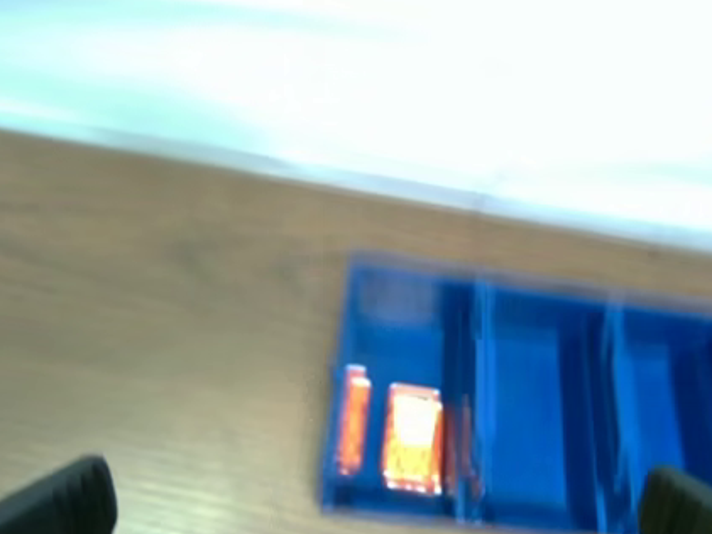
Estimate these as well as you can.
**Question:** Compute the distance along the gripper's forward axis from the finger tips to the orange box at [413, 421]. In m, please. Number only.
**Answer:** 0.245

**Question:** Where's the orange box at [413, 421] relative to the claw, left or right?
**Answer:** right

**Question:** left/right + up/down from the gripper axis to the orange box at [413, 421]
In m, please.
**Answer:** right: 0.019, down: 0.186

